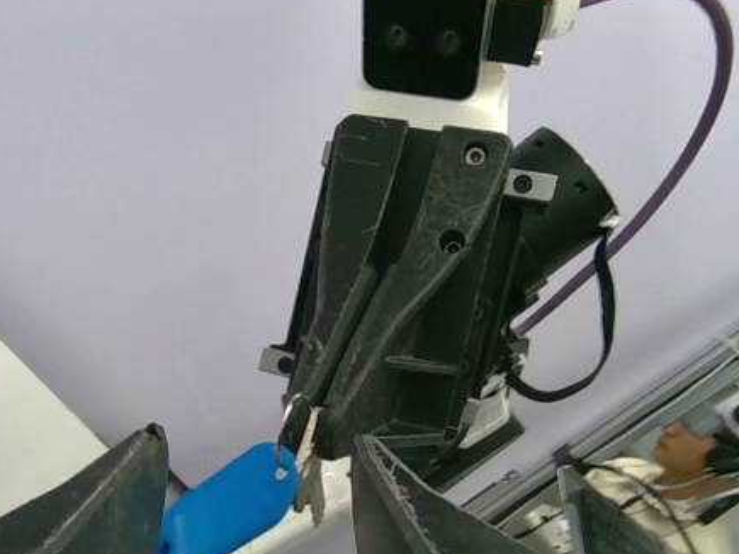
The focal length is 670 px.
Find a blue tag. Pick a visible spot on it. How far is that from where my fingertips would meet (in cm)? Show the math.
Where the fingertips would meet: at (254, 446), depth ≈ 14.9 cm
Blue tag: at (248, 497), depth ≈ 15.5 cm
Forward = object depth - fingertip depth = 15.5 - 14.9 = 0.6 cm
Right of the fingertips ≈ -0.1 cm
Down from the fingertips ≈ 1.2 cm
Total distance = √(forward² + right² + down²) = √(0.6² + (-0.1)² + 1.2²) = 1.3 cm
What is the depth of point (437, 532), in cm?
8.9
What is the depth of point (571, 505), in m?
0.669
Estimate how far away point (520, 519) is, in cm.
77.4
